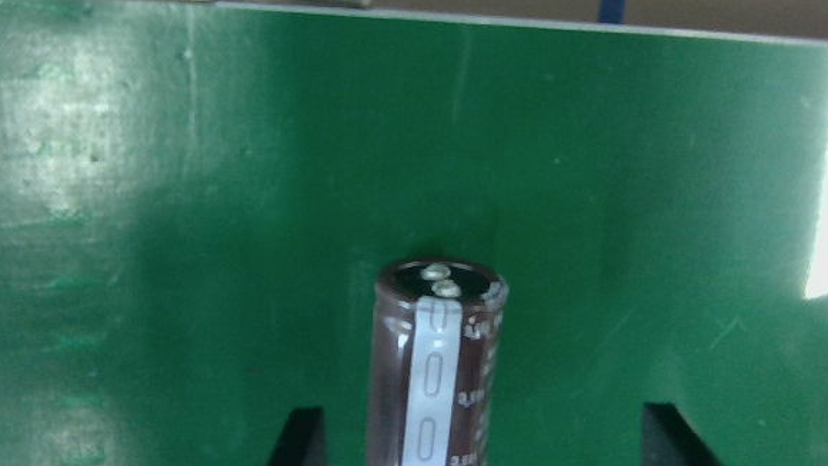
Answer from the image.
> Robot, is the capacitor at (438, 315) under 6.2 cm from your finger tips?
Yes.
